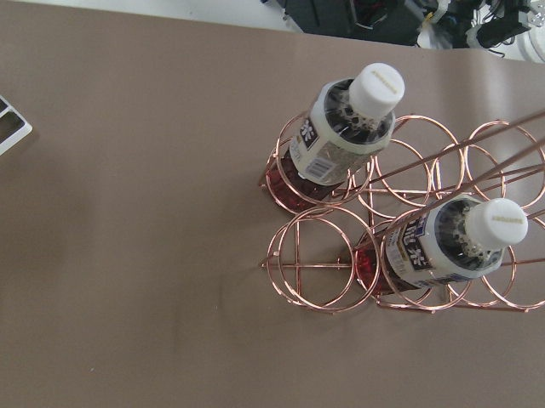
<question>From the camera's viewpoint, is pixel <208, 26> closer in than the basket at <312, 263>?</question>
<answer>No</answer>
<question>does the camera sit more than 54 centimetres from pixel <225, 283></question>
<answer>No</answer>
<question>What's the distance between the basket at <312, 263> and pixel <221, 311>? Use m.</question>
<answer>Approx. 0.109 metres</answer>
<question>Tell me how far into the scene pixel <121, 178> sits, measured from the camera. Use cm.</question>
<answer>Approx. 43.6 centimetres</answer>
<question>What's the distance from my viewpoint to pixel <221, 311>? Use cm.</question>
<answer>Approx. 41.2 centimetres</answer>
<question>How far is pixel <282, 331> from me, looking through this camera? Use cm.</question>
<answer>Approx. 41.4 centimetres</answer>
